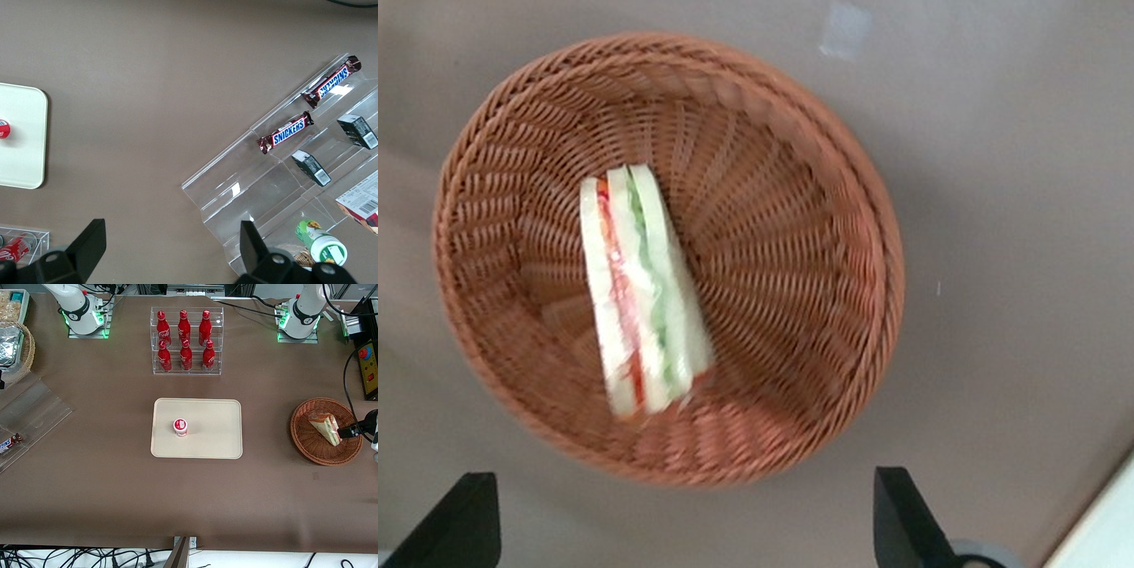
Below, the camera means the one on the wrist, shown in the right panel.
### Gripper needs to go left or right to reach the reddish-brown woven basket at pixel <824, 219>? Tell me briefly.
Right, judging by the image.

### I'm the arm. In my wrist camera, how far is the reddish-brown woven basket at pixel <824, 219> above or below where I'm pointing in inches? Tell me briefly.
Just 1.1 inches up.

